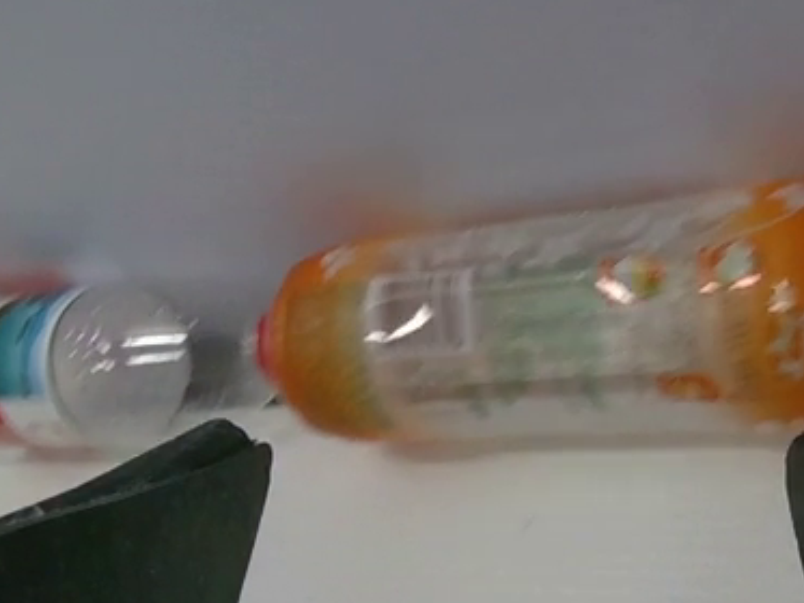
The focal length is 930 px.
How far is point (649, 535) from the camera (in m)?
0.263
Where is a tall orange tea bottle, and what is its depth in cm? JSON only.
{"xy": [725, 311], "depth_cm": 21.4}
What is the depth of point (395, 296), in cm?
26.1
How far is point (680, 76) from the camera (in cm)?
21.8
